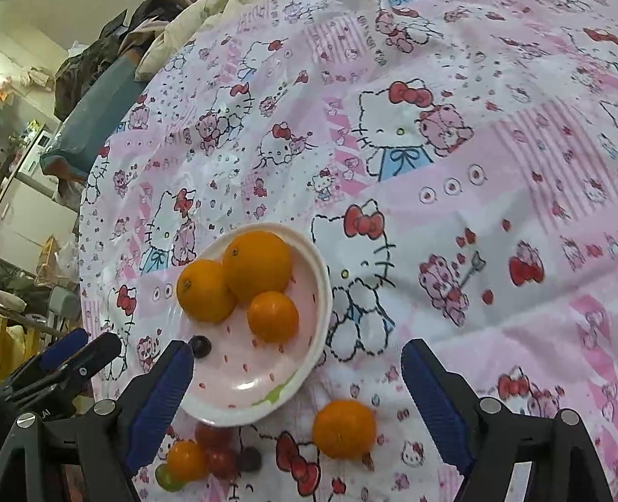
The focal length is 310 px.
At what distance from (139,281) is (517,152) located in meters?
0.45

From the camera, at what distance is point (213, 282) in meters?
0.28

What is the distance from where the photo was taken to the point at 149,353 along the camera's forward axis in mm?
319

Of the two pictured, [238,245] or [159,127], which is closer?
[238,245]

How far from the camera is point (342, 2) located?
371 millimetres

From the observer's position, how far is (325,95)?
0.36 meters

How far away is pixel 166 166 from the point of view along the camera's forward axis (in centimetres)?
45.1

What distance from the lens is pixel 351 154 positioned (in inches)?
12.01

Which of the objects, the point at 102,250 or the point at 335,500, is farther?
the point at 102,250

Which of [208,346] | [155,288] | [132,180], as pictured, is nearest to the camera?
[208,346]

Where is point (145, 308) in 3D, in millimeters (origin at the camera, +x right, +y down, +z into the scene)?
(-207, 72, 349)

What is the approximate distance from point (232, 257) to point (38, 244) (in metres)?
2.56

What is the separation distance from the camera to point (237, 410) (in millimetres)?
228

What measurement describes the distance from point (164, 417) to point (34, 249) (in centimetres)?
266.3

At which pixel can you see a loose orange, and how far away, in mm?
(343, 428), 176 mm

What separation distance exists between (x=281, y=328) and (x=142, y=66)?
2.732 feet

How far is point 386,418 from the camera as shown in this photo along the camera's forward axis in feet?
0.62

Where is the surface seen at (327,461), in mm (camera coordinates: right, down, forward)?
(15, 158, 193)
